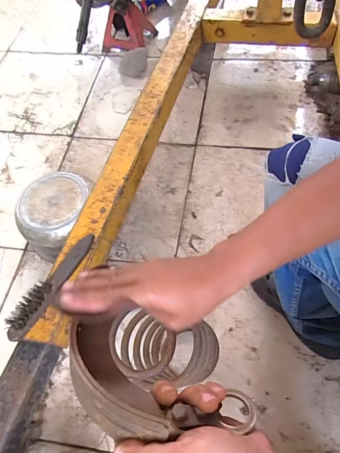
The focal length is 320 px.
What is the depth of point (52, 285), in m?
0.615
